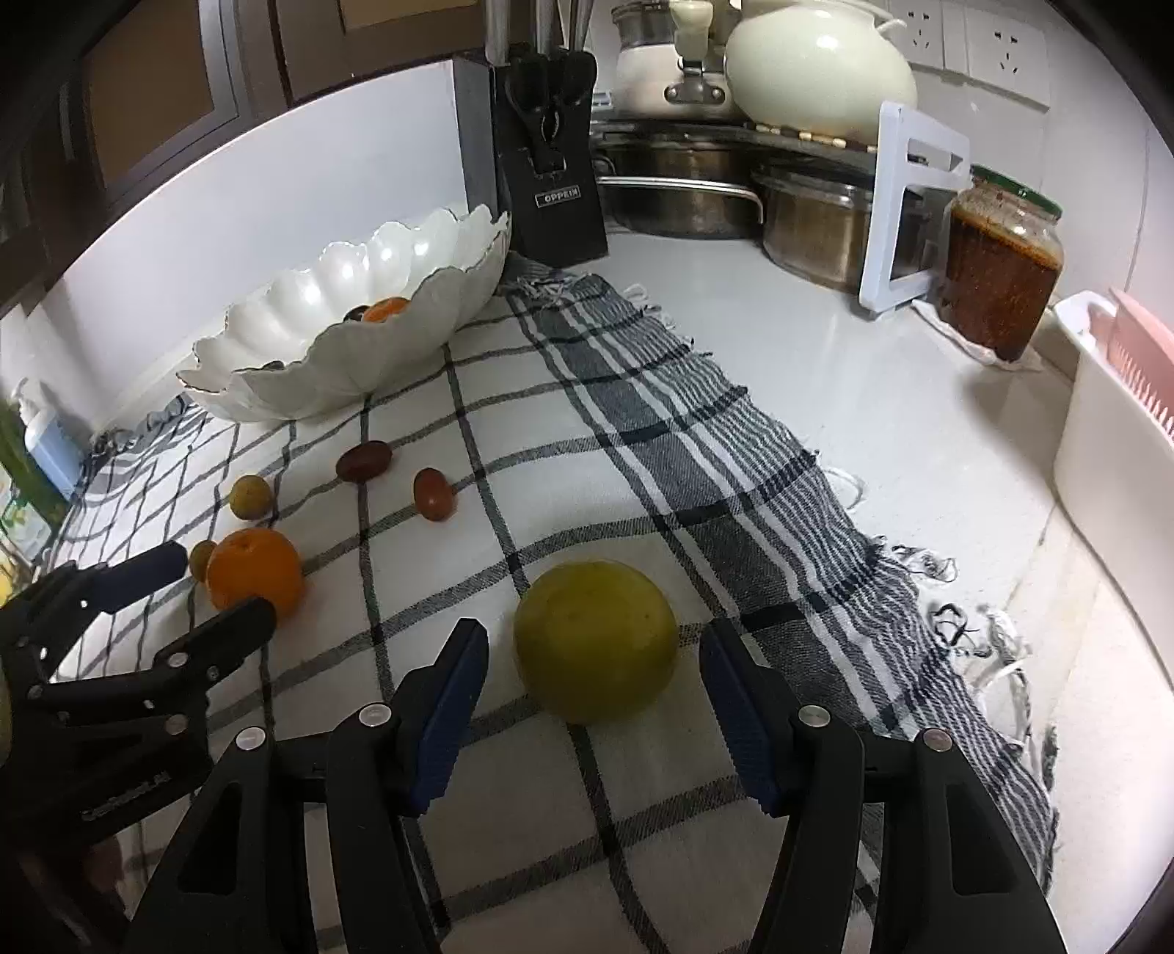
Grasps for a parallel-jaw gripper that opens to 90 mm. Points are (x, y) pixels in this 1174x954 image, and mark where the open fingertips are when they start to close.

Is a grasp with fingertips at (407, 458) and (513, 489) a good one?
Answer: No

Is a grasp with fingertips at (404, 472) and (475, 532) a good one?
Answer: Yes

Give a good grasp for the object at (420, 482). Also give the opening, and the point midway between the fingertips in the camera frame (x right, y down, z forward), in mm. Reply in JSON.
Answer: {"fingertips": [[398, 514], [475, 482]], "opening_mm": 39, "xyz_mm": [-71, -3, 196]}

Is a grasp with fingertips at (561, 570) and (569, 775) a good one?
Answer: Yes

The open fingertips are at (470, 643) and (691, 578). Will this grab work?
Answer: Yes

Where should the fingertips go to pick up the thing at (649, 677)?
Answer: [[492, 688], [706, 631]]

